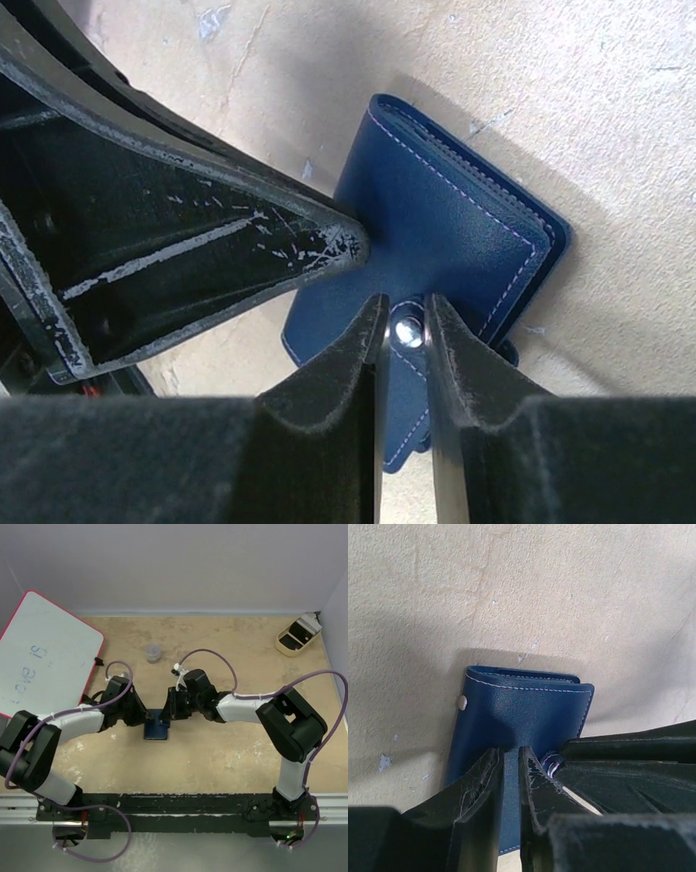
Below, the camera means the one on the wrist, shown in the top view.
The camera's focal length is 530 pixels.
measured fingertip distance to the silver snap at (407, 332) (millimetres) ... 13
